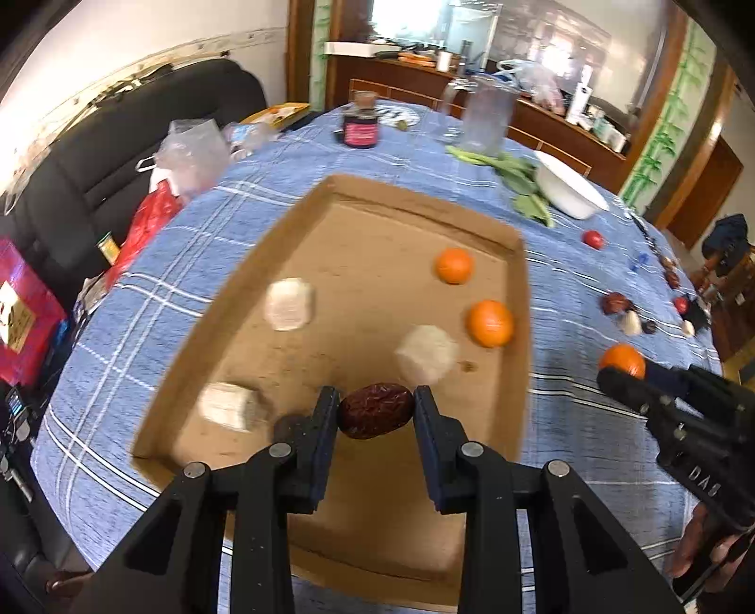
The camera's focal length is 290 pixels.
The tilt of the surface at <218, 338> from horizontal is 76°.
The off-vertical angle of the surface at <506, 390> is 11°.
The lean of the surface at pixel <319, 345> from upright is 90°.
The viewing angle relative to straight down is 36°.
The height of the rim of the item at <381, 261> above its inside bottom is 3 cm.
